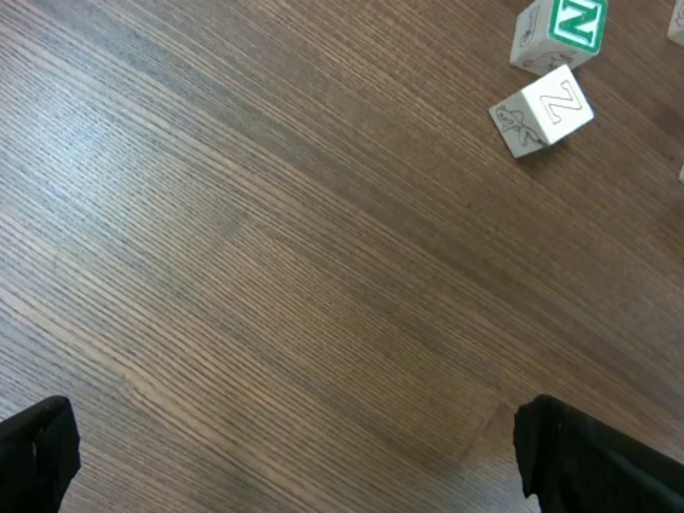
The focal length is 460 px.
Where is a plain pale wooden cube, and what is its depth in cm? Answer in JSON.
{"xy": [546, 111], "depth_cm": 22.4}
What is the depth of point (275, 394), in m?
0.224
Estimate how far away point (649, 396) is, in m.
0.262
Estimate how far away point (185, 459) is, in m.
0.215
